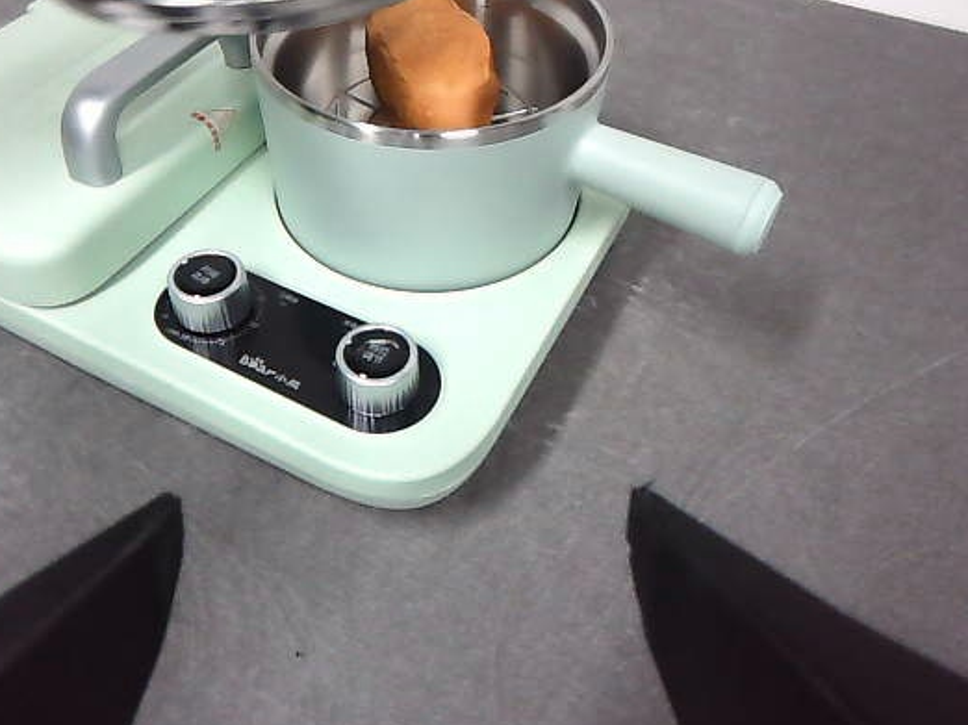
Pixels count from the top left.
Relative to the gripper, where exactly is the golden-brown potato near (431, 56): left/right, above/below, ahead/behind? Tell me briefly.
Move 11 mm to the right, 47 mm up and 274 mm forward.

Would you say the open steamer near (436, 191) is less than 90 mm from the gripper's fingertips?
no

